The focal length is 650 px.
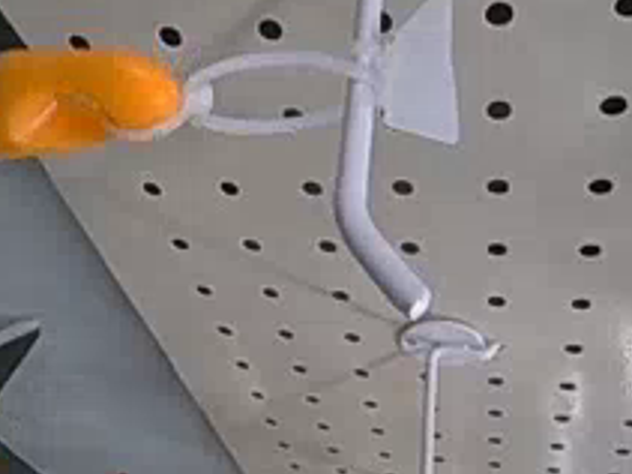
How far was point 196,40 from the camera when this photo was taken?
17.4cm

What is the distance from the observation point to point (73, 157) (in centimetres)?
21.9

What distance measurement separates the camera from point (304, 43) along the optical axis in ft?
0.552

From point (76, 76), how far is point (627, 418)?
27.3cm

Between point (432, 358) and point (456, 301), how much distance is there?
0.094ft

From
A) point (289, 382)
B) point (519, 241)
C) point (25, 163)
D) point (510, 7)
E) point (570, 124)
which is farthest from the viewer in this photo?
point (289, 382)

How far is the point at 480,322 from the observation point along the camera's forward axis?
0.814 feet

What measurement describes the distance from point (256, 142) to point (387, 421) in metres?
0.184

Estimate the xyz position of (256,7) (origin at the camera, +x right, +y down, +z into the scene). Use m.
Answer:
(-0.015, -0.059, 0.163)

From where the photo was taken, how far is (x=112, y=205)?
236mm

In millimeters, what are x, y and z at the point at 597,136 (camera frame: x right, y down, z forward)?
(76, -27, 174)

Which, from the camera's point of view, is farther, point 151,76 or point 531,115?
point 531,115

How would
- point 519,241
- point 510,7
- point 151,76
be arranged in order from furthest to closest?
point 519,241 → point 510,7 → point 151,76

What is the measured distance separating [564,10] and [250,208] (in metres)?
0.117

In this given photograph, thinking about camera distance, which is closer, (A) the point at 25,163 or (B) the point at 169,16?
(B) the point at 169,16

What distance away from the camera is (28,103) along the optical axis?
100 mm

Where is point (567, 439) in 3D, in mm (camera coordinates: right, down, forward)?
(117, 94, 308)

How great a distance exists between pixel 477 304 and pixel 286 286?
72 mm

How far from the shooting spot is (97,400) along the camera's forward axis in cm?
45.1

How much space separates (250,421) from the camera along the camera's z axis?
358 mm

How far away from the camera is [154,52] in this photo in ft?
0.590

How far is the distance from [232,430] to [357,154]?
314 millimetres

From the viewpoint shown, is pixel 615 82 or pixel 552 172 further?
pixel 552 172
